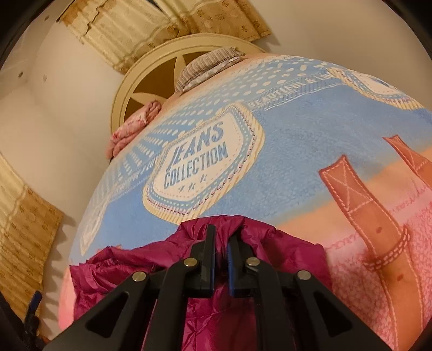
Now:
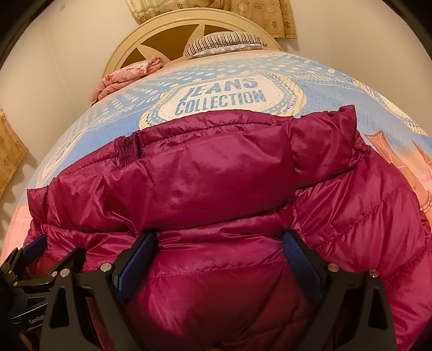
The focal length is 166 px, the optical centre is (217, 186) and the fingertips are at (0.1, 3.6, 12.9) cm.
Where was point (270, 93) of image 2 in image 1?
[232, 142]
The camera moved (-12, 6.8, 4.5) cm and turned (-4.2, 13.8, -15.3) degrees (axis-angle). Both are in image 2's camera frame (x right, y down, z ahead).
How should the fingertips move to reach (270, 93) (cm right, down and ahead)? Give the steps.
Same point in image 1: (232, 142)
Lens distortion: too large to triangulate
Depth by eye ≈ 26.3 cm
Right of the camera ≈ 9.9 cm
Down from the camera ≈ -17.4 cm
From the fingertips = (right, down, depth) - fingertips = (9.9, -17.4, 26.3) - (0.1, 3.6, 12.9) = (9.8, -21.0, 13.4) cm
Between the fingers? no
